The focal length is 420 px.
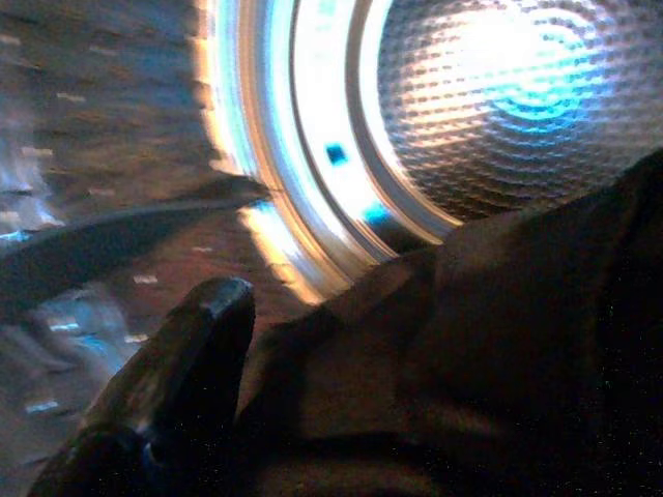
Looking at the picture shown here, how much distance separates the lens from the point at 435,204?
451mm

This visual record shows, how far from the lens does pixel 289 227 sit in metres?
0.443

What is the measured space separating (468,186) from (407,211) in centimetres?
6.8

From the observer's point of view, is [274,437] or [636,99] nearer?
[274,437]

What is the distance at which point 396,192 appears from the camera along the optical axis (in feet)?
1.503

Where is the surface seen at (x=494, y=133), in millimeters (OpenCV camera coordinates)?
(159, -109, 407)

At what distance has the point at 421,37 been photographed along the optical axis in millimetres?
413

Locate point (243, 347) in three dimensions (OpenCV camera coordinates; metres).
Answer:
(-0.019, 0.022, 0.091)

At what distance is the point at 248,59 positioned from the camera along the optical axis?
426 millimetres

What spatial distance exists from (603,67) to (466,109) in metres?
0.116

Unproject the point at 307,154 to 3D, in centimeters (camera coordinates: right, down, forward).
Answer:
(-2.7, -9.7, 45.3)

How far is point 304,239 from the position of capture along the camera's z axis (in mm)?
455

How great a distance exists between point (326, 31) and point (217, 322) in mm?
419

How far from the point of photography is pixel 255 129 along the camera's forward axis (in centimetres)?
44.4

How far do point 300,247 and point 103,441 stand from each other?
1.300 ft

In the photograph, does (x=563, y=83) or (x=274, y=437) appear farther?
(x=563, y=83)

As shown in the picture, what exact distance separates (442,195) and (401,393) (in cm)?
38.6

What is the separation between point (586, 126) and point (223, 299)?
1.331 feet

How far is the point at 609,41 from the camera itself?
35.3 centimetres

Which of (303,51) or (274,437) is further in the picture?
(303,51)

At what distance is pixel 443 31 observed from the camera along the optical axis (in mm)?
401
